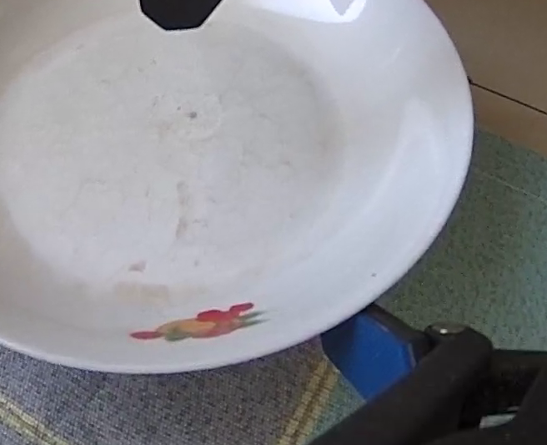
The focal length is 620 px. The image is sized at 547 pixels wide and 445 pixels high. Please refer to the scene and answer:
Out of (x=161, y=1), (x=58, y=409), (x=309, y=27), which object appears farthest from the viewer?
(x=309, y=27)

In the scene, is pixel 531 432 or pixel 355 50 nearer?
pixel 531 432

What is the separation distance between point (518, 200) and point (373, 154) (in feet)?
0.308

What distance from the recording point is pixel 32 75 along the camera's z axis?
0.624ft

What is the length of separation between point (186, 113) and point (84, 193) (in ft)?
0.140

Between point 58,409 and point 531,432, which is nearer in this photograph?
point 531,432

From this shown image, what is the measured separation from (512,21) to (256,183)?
0.200 metres

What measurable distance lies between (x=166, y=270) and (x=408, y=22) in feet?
0.327

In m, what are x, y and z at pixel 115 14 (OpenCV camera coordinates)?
(-0.056, -0.075, 0.211)

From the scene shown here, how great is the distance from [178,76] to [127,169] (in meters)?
0.043

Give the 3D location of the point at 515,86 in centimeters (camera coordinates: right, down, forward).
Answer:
(11.6, -5.8, 27.1)

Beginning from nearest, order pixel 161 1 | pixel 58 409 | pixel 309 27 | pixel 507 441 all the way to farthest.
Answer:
1. pixel 507 441
2. pixel 161 1
3. pixel 58 409
4. pixel 309 27

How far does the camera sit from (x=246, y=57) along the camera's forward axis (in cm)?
20.3

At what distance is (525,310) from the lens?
20.8 centimetres

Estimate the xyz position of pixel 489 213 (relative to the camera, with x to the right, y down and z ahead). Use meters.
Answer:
(0.083, -0.002, 0.227)

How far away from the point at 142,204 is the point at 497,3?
23.3 centimetres

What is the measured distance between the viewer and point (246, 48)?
0.675 feet

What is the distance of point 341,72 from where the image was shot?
18.9cm

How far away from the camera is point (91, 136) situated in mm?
179

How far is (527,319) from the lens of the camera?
20.7cm

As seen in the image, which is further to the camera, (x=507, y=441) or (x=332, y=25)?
(x=332, y=25)

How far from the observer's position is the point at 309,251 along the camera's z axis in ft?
0.531

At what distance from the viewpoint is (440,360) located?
9.3 centimetres
